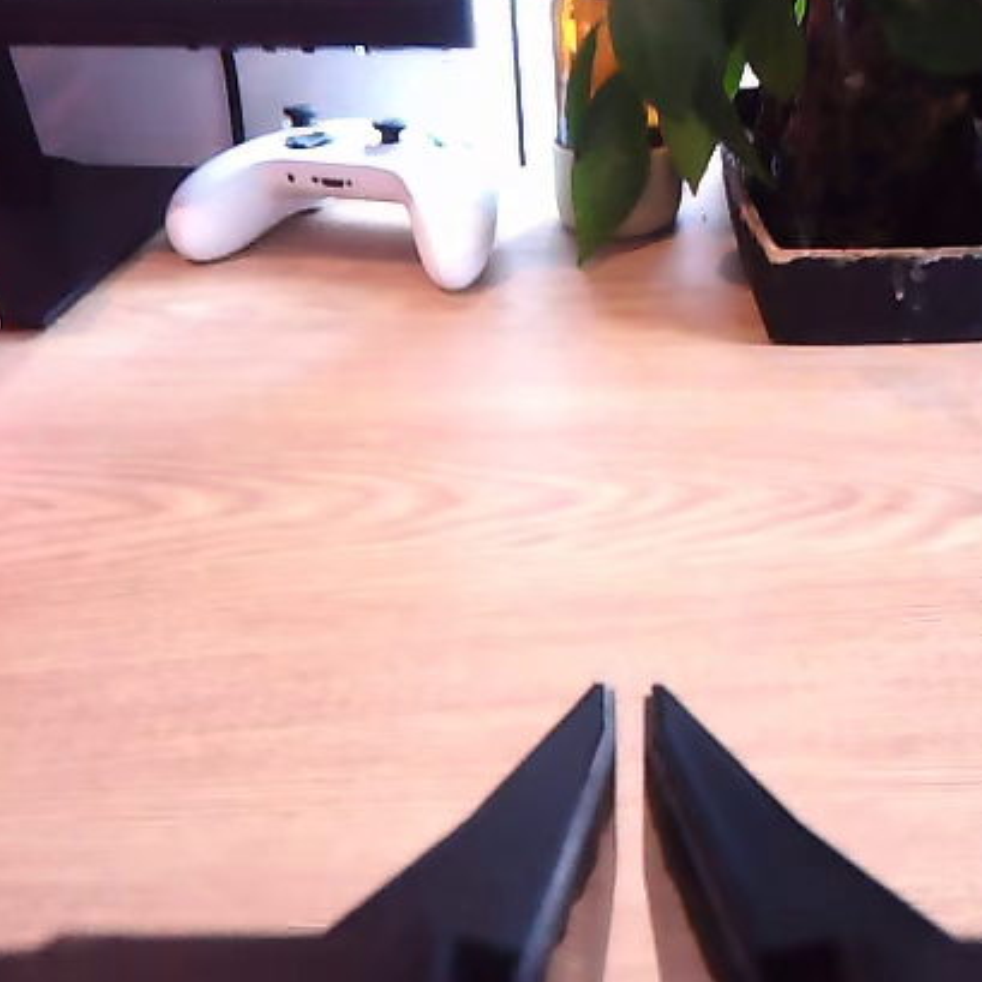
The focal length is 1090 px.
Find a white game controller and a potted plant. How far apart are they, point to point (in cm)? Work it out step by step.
White game controller: at (255, 183), depth ≈ 51.7 cm
Potted plant: at (891, 219), depth ≈ 49.7 cm
Offset in the image plane ≈ 29.6 cm
Depth offset = 51.7 − 49.7 = 2.0 cm
Straight-line distance = √(offset in the image plane² + depth offset²) = √(29.6² + 2.0²) = 29.7 cm
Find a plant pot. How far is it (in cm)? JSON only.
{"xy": [822, 296], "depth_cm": 43.2}
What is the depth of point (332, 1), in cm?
41.1
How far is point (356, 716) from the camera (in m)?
0.285
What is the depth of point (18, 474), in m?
0.379
